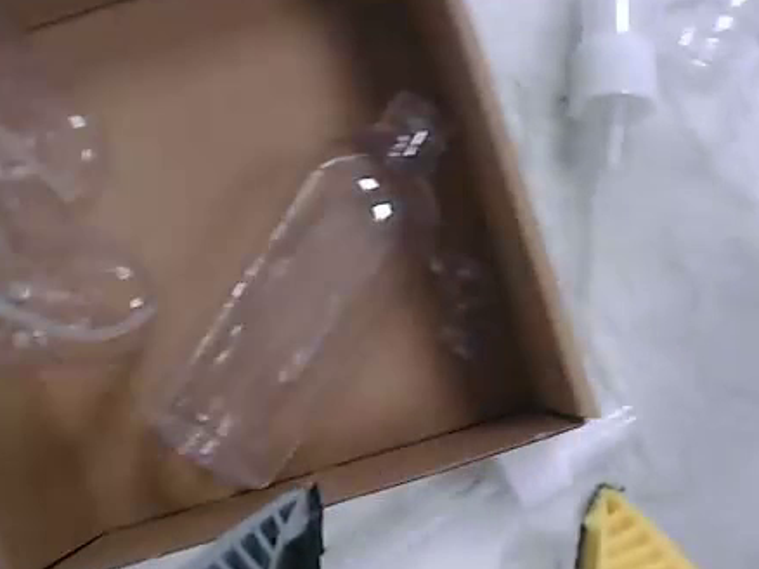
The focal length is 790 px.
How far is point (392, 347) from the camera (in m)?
0.226
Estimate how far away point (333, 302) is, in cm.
22.4
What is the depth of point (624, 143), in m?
0.218
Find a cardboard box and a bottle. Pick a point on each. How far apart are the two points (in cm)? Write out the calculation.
Cardboard box: at (224, 84), depth: about 22.2 cm
Bottle: at (238, 401), depth: about 22.9 cm
Gap in the image plane: about 8.9 cm
Depth gap = 22.9 - 22.2 = 0.7 cm
Straight-line distance = sqrt(gap in the image plane^2 + depth gap^2) = sqrt(8.9^2 + 0.7^2) = 8.9 cm
